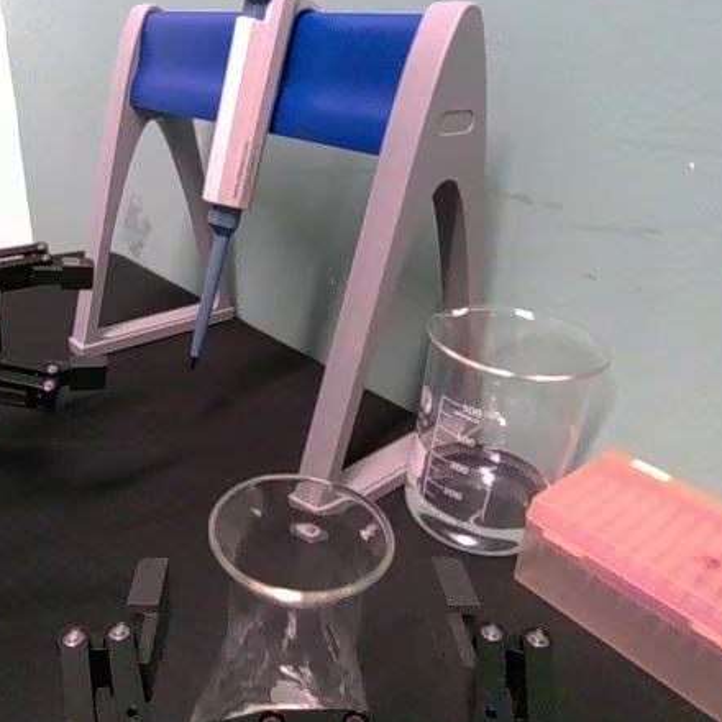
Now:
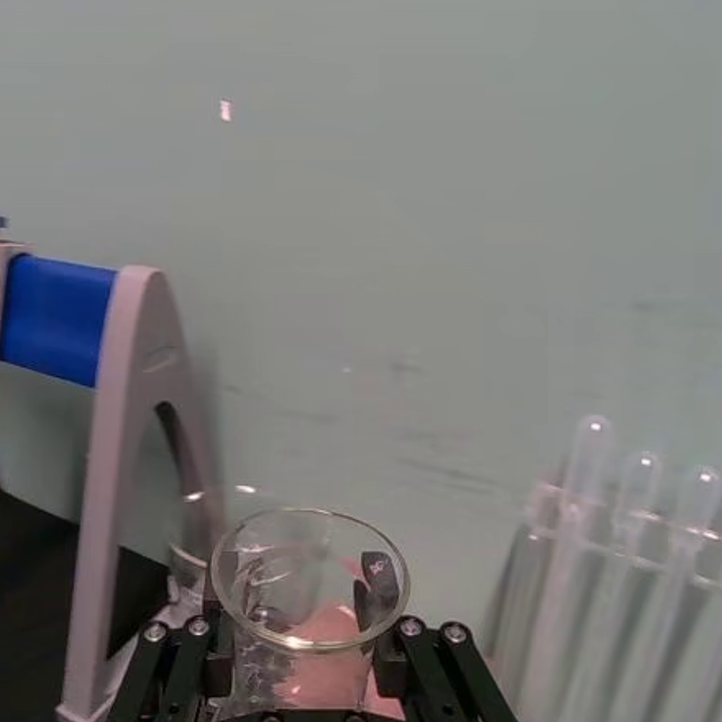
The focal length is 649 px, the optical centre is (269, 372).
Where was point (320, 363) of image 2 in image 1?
[651, 157]
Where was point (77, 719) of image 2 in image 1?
[309, 505]
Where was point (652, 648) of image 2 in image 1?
out of view
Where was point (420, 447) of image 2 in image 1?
out of view
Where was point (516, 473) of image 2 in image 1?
out of view
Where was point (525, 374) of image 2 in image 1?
out of view
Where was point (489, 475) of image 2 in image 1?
out of view
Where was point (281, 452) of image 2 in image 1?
[570, 275]
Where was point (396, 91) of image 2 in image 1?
out of view
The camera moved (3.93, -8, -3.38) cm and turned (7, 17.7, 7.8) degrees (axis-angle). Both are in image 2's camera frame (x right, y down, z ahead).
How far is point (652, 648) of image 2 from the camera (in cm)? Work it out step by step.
In image 1: out of view, so can't triangulate
Estimated depth ≈ 35.5 cm
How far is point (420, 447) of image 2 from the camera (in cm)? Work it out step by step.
In image 1: out of view, so can't triangulate
Estimated depth ≈ 39.8 cm
